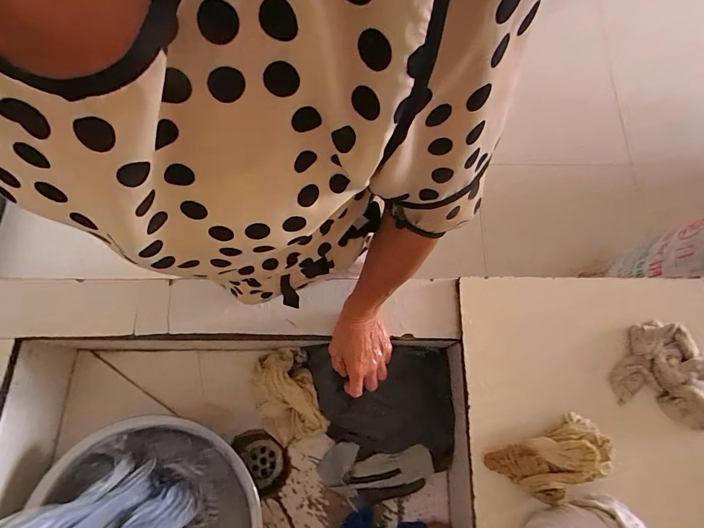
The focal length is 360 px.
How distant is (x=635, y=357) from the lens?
0.541m

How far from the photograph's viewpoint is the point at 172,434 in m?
0.612

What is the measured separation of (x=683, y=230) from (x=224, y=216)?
4.057ft

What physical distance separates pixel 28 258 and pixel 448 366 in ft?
4.996

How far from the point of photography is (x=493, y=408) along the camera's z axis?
0.510 m

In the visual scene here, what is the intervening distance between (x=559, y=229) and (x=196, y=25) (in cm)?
168.7

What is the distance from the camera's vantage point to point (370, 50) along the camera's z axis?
15.7 cm

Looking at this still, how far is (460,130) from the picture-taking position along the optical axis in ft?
0.746

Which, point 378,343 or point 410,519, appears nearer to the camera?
point 378,343

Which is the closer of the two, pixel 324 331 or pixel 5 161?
pixel 5 161

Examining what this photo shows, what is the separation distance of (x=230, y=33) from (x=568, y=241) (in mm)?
1614

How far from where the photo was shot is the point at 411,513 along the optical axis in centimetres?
60.3

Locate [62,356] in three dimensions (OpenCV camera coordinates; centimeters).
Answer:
(-52.1, 16.6, 65.3)

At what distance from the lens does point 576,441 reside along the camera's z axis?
460 mm

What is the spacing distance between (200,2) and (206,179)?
8.8 cm

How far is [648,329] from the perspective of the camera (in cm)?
54.9

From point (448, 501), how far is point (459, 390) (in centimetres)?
19.9

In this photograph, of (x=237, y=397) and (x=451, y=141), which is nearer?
(x=451, y=141)

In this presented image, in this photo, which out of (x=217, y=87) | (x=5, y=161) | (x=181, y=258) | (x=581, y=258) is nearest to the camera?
(x=217, y=87)

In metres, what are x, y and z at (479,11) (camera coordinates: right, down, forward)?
(0.057, -0.112, 0.161)

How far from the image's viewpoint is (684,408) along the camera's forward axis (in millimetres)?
516

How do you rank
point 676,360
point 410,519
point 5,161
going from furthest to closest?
point 410,519 > point 676,360 > point 5,161

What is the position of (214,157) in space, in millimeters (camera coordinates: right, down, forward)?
(-72, -56, 190)
